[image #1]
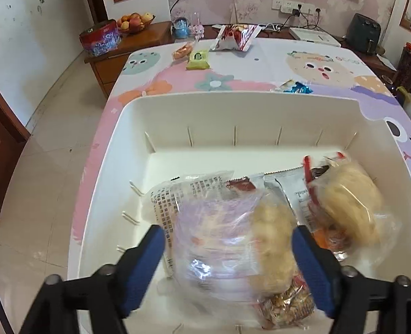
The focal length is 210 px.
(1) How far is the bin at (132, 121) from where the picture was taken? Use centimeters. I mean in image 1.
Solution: 23.4 centimeters
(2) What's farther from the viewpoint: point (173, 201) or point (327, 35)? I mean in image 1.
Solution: Point (327, 35)
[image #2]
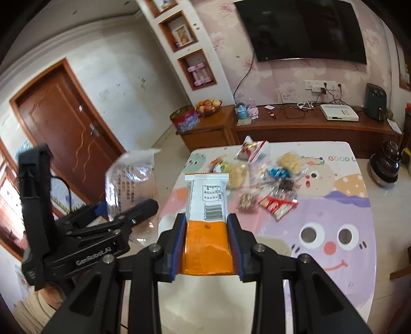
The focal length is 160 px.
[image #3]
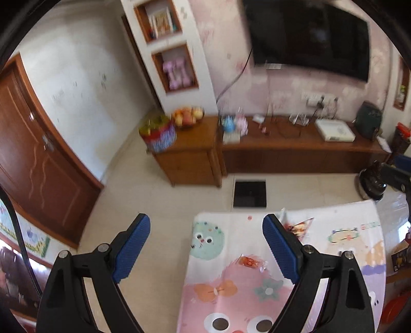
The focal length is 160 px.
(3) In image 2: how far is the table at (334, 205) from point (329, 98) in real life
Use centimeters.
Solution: 132.6 centimeters
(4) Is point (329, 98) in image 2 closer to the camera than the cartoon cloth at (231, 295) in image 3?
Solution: No
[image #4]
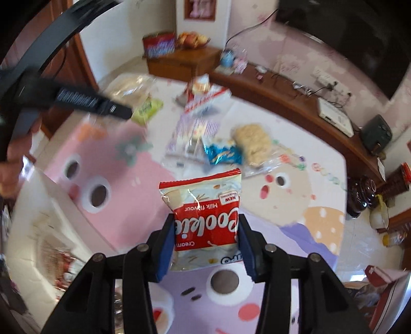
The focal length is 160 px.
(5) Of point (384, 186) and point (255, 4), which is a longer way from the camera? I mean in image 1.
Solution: Point (255, 4)
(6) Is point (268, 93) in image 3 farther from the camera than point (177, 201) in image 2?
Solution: Yes
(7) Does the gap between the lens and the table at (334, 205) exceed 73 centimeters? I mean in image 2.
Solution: No
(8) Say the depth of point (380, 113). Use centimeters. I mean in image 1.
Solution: 30.2 centimeters
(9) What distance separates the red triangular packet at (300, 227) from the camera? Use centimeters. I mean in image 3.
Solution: 31.6 centimeters
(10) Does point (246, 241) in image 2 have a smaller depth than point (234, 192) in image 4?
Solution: Yes
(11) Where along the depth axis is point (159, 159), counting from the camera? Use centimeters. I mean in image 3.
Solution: 114.1 centimeters
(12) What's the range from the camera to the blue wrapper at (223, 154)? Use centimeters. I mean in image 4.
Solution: 22.4 centimeters
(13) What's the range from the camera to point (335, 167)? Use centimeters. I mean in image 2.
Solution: 35.9 centimeters
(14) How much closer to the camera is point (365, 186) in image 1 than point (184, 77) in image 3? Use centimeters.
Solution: 89.0 centimeters
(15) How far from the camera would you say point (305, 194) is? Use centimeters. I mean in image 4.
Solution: 24.0 centimeters
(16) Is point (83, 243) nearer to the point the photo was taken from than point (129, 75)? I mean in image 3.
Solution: Yes
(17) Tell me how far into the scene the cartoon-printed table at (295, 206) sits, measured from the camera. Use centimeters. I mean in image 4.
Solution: 23.1 centimeters
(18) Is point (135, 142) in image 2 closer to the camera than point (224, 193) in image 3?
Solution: No
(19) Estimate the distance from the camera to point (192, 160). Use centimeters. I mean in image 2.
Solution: 66.1 centimeters
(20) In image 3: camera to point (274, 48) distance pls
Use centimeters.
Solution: 74.0 centimeters
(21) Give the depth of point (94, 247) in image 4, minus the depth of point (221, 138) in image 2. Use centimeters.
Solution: -110.0 centimeters
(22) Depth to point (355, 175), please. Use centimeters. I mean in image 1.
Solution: 17.8 centimeters
